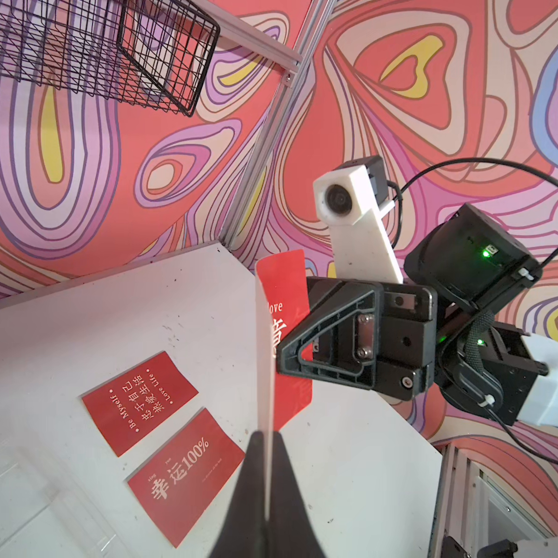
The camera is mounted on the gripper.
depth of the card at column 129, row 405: 18.2 inches.
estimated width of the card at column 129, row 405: 3.7 inches.
